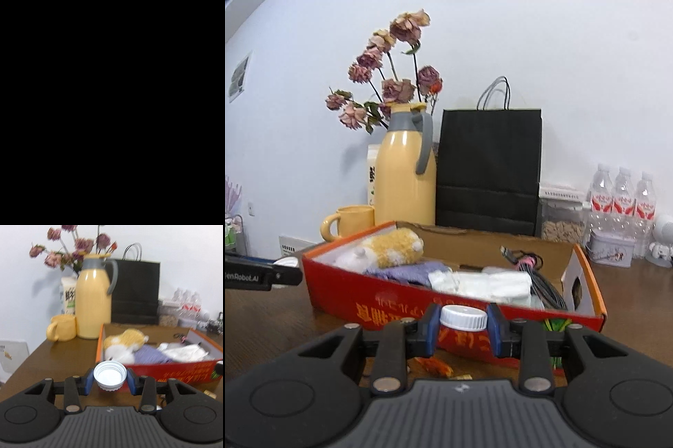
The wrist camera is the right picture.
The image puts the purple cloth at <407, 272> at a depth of 28.8 centimetres.
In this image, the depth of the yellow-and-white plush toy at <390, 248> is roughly 33.7 centimetres.
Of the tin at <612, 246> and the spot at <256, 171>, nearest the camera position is the tin at <612, 246>.
